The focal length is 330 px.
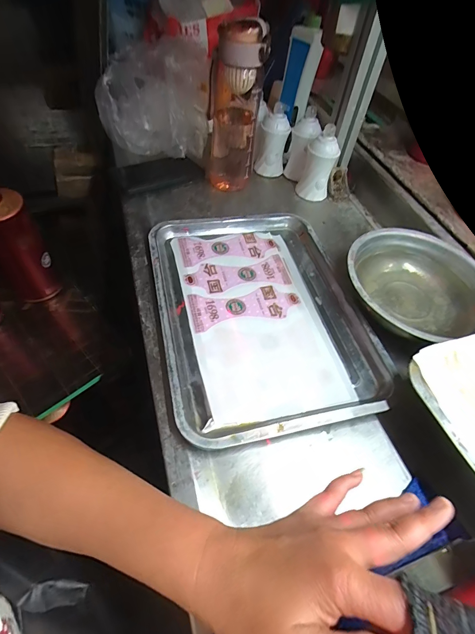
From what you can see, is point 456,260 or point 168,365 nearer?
point 168,365

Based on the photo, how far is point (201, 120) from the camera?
27.57 inches

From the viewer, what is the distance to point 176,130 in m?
0.624

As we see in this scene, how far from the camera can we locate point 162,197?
0.573 m

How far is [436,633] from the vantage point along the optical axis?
16.8 centimetres

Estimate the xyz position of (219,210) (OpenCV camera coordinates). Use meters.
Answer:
(-0.032, -0.188, 0.592)

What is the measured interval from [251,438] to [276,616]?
157 mm

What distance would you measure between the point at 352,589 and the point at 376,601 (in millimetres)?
13

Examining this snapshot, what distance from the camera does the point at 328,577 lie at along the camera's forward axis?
0.186 m

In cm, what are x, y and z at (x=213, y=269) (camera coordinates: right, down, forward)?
(-3.5, -6.8, 48.3)

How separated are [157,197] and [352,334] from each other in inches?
15.21

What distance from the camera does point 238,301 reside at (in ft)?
1.485

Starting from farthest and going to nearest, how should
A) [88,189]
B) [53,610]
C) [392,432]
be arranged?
[88,189]
[392,432]
[53,610]

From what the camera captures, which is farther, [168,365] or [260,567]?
[168,365]

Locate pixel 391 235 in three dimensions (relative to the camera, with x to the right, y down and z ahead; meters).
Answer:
(0.228, -0.121, 0.496)

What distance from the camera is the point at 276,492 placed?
1.032 feet

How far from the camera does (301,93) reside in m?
0.745

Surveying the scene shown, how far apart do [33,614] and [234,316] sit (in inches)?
13.19

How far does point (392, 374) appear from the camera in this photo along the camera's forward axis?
0.385 metres

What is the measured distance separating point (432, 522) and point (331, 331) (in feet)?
0.807

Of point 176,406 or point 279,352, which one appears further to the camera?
point 279,352

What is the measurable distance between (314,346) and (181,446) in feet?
0.659

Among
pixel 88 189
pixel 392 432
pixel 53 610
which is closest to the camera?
pixel 53 610
